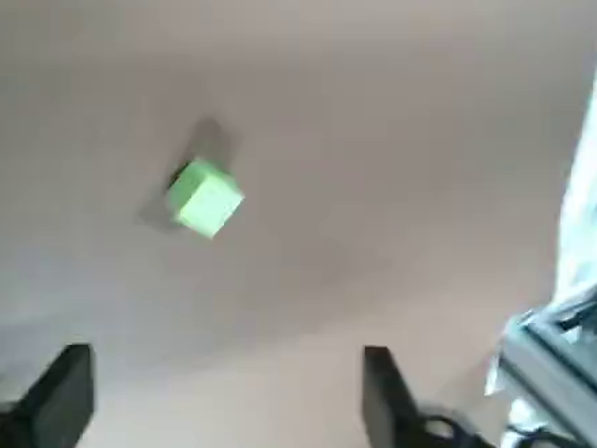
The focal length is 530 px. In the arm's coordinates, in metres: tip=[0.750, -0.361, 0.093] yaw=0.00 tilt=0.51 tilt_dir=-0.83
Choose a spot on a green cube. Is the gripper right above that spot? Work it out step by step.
Green cube: pixel (204, 197)
Spot straight below the gripper: (172, 218)
Gap right in the picture ~ 0.011 m
Gap up in the picture ~ 0.018 m
Picture right, in the arm's axes = (cos(yaw), sin(yaw)) = (cos(0.00), sin(0.00)) = (1.000, 0.000)
Picture up, in the arm's axes = (-sin(yaw), cos(yaw)) = (0.000, 1.000)
Move = gap right * picture right + gap up * picture up = 0.011 * (1.000, 0.000) + 0.018 * (0.000, 1.000) = (0.011, 0.018) m
Goal = tip + move = (0.750, -0.361) + (0.011, 0.018) = (0.761, -0.343) m
Distance to move = sqrt(0.011**2 + 0.018**2) = 0.021 m
Lined up (within 0.02 m)? 0.021 >= 0.02, so no
